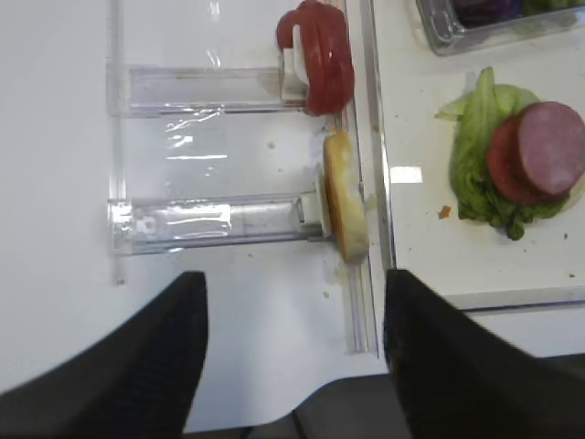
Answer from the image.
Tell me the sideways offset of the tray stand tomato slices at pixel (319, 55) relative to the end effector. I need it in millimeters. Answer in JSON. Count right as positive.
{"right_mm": 19}
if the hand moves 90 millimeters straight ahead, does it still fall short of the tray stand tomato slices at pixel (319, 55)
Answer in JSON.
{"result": true}
